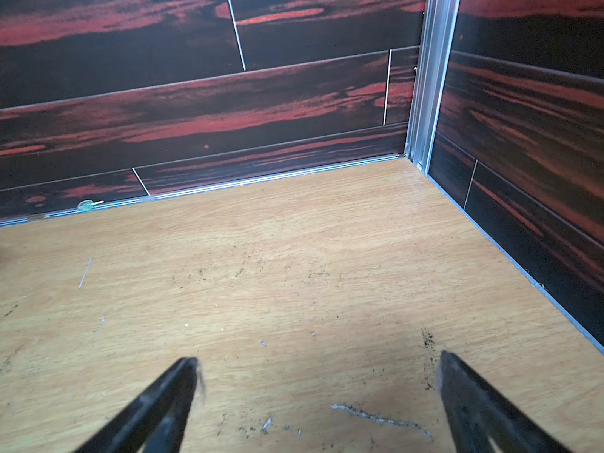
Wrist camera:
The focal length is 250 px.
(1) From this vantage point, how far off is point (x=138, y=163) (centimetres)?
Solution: 44.4
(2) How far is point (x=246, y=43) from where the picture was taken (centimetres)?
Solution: 35.6
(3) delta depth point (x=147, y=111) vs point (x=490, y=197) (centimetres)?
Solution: 5.9
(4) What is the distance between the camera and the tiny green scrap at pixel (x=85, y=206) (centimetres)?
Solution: 46.8
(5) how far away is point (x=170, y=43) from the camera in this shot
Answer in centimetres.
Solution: 34.5
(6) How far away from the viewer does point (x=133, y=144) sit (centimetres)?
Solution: 42.2
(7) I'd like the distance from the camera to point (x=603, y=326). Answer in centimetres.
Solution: 22.5
